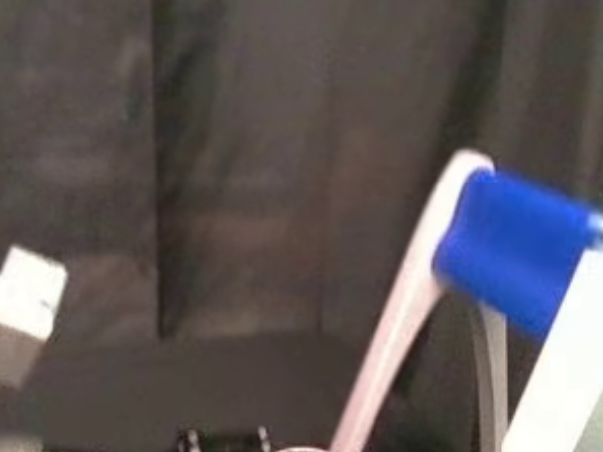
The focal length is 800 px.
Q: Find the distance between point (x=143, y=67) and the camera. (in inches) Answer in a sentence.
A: Relative to the camera, point (x=143, y=67) sits at a depth of 29.9 in.
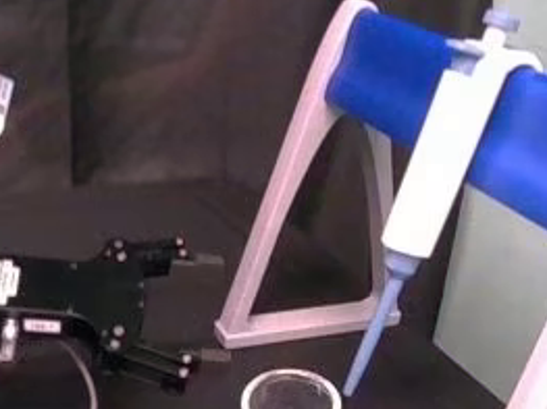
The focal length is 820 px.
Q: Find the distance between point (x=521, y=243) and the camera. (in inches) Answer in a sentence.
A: Relative to the camera, point (x=521, y=243) sits at a depth of 39.6 in.
